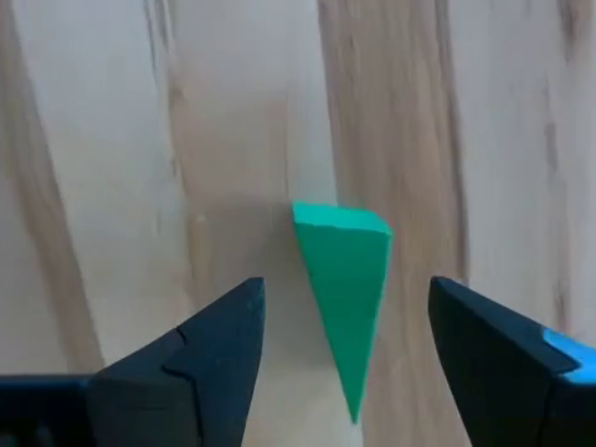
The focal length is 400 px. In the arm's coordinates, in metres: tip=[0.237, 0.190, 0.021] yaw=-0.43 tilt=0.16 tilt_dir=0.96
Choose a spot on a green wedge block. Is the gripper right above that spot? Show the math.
Green wedge block: pixel (343, 235)
Going straight down, the gripper lands at: (349, 283)
Offset right in the picture ≈ -0.002 m
Offset up in the picture ≈ 0.014 m
Picture right, in the arm's axes = (cos(yaw), sin(yaw)) = (cos(-0.43), sin(-0.43)) = (0.909, -0.417)
Picture up, in the arm's axes = (-sin(yaw), cos(yaw)) = (0.417, 0.909)
Move = offset right × picture right + offset up × picture up = -0.002 × (0.909, -0.417) + 0.014 × (0.417, 0.909) = (0.004, 0.014) m
New position = tip + move = (0.237, 0.190) + (0.004, 0.014) = (0.241, 0.204) m
Distance to move = √(0.004² + 0.014²) = 0.015 m
Lined up (within 0.02 m)? 0.015 < 0.02, so yes
